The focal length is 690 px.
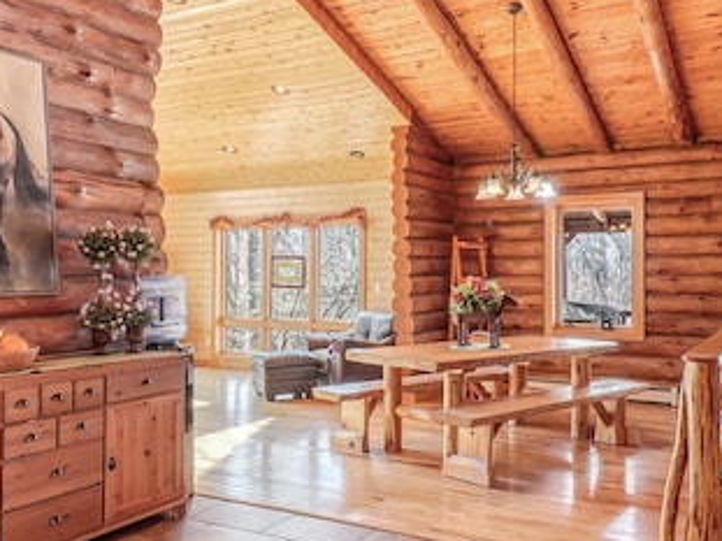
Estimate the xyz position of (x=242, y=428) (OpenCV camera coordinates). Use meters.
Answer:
(-1.04, 1.43, 6.19)

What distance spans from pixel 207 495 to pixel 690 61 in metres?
5.30

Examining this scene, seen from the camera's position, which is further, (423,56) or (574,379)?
(423,56)

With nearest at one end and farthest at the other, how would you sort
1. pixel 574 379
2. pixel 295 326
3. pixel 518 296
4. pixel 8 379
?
1. pixel 8 379
2. pixel 574 379
3. pixel 518 296
4. pixel 295 326

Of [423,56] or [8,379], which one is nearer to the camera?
[8,379]

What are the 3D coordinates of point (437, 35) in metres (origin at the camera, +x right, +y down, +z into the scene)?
(0.69, -2.03, 6.12)

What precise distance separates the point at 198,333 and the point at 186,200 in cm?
211

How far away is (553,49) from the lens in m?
5.99

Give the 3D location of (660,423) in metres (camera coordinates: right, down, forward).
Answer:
(2.78, 1.42, 6.03)

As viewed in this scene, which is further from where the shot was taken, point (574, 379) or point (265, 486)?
point (574, 379)

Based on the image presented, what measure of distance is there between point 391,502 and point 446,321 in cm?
435

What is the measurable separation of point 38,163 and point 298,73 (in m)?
4.20

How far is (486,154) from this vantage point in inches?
320

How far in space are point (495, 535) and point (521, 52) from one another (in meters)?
4.59

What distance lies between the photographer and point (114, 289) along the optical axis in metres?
4.08

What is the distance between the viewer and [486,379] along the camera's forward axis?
6.47 m

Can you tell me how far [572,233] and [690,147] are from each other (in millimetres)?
1543

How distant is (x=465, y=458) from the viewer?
14.7 ft

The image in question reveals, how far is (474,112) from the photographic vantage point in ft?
24.4

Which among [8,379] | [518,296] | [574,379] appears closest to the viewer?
[8,379]

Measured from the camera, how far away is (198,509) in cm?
395

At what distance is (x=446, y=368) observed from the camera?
4731mm

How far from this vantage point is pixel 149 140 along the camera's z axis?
174 inches
